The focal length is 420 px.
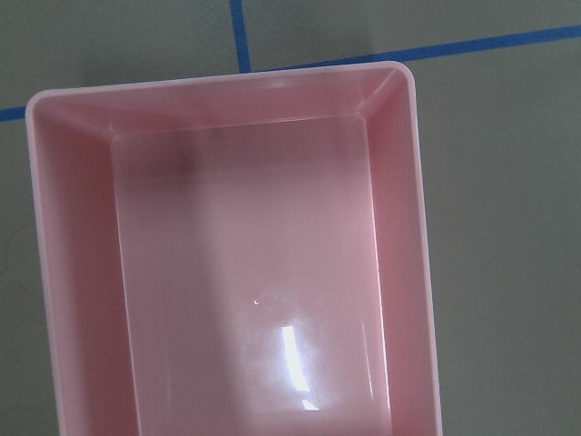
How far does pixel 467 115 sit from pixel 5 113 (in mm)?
404

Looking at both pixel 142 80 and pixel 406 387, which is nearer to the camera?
pixel 406 387

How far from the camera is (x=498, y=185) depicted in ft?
1.221

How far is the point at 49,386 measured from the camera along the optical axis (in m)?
0.371

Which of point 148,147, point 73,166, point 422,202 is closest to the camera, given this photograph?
point 422,202

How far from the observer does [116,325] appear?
34.9cm

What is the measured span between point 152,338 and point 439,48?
1.174 feet

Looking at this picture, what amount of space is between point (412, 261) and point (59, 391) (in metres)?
0.247

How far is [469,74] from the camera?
36.9 centimetres

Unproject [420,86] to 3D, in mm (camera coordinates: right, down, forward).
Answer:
(113, -114, 369)

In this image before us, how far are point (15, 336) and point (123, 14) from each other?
29.8 centimetres

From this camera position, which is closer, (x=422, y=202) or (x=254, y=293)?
(x=422, y=202)

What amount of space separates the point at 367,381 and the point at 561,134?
0.278 metres

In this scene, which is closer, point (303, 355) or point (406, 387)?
point (406, 387)

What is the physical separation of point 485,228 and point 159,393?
323 millimetres

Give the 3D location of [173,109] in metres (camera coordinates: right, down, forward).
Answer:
(-0.087, -0.080, 0.312)

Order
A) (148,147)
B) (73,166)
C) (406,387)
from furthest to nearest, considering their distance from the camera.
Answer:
(148,147) → (406,387) → (73,166)

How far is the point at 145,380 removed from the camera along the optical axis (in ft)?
1.210

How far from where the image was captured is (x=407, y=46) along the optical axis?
36.7cm

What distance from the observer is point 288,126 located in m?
0.365

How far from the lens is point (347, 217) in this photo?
1.207 feet

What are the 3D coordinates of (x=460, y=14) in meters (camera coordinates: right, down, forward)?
(0.148, -0.177, 0.367)

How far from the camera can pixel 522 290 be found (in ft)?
1.231
